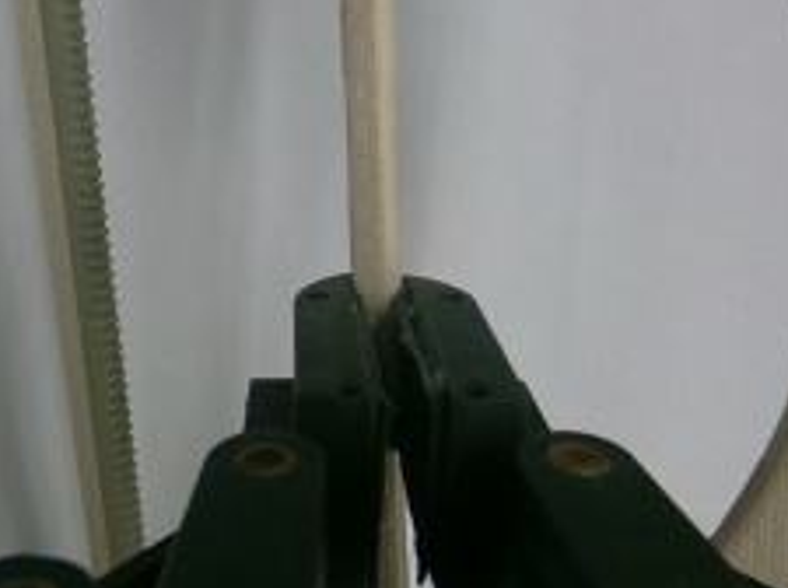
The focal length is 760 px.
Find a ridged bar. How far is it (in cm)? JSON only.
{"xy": [71, 225], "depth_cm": 14.1}
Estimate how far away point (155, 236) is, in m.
0.160
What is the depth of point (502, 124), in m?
0.221
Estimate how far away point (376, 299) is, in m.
0.090
